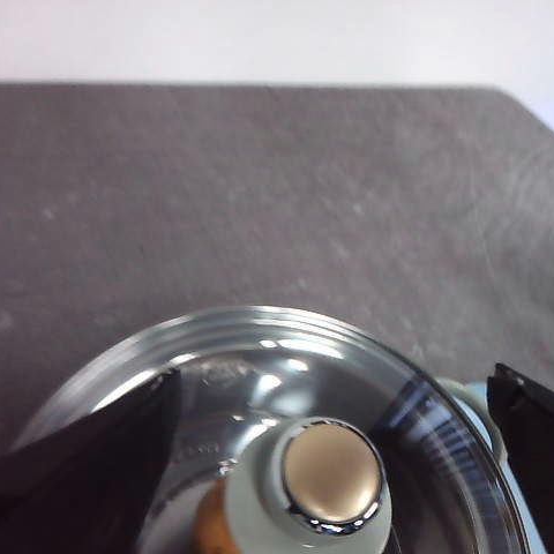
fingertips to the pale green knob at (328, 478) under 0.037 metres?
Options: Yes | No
No
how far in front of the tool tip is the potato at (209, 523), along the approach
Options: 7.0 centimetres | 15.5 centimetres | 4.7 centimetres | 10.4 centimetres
10.4 centimetres
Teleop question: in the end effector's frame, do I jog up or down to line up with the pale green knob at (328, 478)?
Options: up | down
down
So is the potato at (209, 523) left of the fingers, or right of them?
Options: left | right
left
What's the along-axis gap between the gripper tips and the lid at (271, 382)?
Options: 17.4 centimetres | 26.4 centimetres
17.4 centimetres
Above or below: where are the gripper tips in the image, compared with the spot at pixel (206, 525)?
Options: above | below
above
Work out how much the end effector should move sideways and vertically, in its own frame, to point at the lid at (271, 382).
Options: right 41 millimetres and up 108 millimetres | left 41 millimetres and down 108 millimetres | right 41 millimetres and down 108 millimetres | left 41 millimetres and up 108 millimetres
left 41 millimetres and down 108 millimetres
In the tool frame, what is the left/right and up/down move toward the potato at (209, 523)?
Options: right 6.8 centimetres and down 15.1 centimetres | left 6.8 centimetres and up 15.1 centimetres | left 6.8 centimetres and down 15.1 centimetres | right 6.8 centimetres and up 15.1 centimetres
left 6.8 centimetres and down 15.1 centimetres
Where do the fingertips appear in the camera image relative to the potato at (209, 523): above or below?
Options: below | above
above
